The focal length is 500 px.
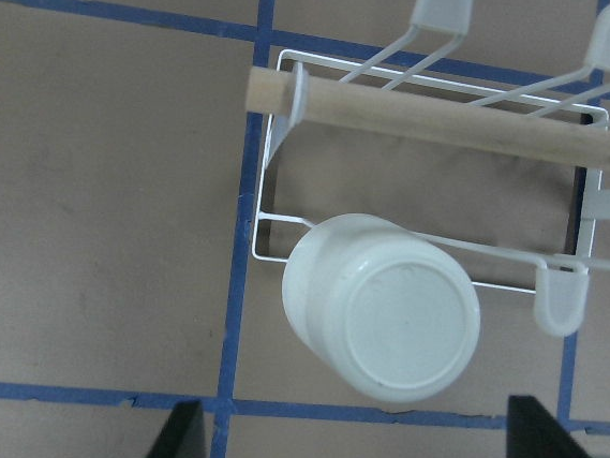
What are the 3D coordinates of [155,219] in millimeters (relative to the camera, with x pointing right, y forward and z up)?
(-94, 316, 6)

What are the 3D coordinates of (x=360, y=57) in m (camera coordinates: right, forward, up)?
(0.037, 0.327, 0.113)

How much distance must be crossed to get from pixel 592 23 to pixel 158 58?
29.8 cm

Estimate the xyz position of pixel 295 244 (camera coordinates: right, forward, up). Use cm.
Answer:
(-0.6, 32.5, -1.0)

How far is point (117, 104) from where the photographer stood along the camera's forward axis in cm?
31.1

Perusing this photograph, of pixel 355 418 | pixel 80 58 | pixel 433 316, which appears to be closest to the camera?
pixel 433 316

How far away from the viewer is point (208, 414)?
12.68 inches

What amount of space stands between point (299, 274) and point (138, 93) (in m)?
0.173

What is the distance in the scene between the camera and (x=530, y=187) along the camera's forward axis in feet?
1.123

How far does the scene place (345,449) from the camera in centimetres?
33.3

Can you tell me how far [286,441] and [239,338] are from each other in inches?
2.97

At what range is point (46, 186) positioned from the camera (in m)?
0.308

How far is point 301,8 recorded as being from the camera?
1.059 feet

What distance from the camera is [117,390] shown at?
0.315 meters

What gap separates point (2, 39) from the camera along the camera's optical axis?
0.303 metres

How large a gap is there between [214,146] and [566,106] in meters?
0.241

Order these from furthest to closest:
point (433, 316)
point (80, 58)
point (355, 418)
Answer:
point (355, 418)
point (80, 58)
point (433, 316)

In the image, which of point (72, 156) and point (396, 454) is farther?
point (396, 454)

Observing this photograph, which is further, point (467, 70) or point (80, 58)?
point (467, 70)

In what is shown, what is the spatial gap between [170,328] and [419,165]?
7.64 inches

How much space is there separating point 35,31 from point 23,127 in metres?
0.059

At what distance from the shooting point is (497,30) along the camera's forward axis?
0.338m

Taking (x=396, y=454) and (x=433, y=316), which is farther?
(x=396, y=454)
